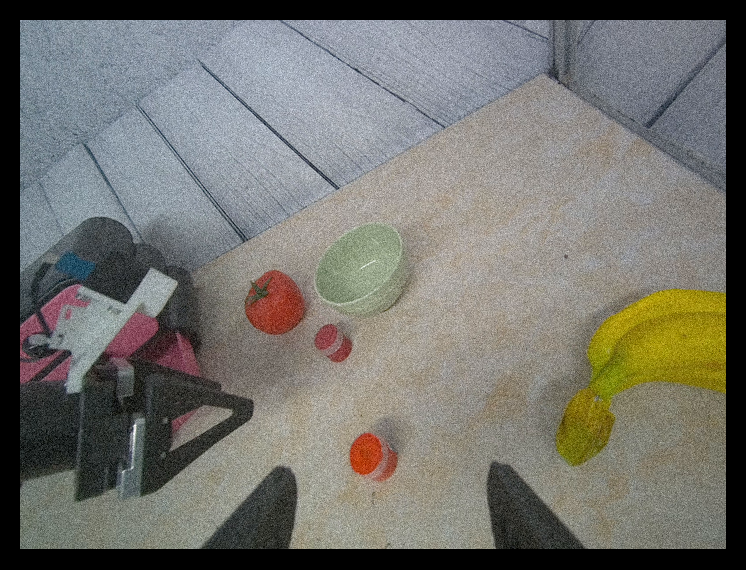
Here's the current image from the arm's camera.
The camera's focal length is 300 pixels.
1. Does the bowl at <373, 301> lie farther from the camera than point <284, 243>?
no
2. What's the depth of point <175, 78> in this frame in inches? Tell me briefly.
Depth: 19.1 inches.
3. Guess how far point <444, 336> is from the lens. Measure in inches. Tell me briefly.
It's 11.9 inches away.
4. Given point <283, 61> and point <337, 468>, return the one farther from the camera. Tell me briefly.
Point <283, 61> is deeper.
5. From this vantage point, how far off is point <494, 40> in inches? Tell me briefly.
Estimated at 17.9 inches.
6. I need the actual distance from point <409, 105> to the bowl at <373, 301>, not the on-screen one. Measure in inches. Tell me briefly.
14.3 inches or so.
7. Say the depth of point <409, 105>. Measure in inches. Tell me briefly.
Approximately 20.2 inches.
